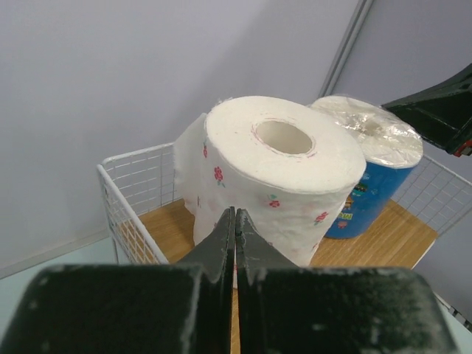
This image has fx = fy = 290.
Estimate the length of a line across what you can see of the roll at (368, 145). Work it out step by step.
True span ≈ 11.4 cm
Edges: (364, 102), (377, 215)
Span in pixels = √((377 − 364)² + (215 − 102)²) = 114 px
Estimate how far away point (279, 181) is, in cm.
15.8
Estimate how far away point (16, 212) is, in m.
0.535
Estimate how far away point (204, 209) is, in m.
0.212
